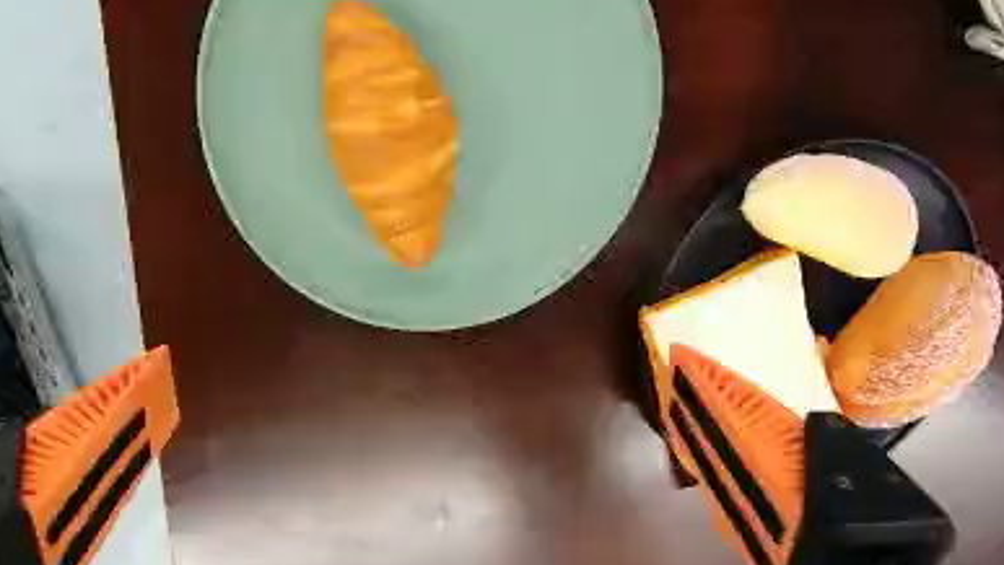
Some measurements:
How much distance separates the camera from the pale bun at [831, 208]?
Looking through the camera, the pale bun at [831, 208] is about 14 inches away.

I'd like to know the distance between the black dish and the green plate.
The 3D distance between the black dish and the green plate comes to 12 inches.

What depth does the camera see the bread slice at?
The bread slice sits 15 inches from the camera.

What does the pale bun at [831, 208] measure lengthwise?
Measured along its longest side, the pale bun at [831, 208] is about 4 inches.

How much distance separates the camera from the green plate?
In camera coordinates, the green plate has a depth of 14 inches.

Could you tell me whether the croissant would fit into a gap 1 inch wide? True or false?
False

